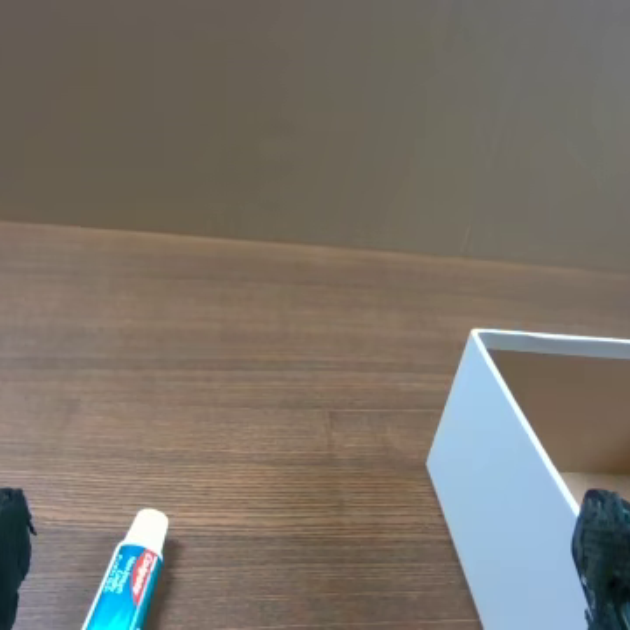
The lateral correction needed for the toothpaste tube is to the left.
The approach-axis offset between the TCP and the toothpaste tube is 3.9 inches.
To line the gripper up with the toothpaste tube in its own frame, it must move 5.4 inches down.
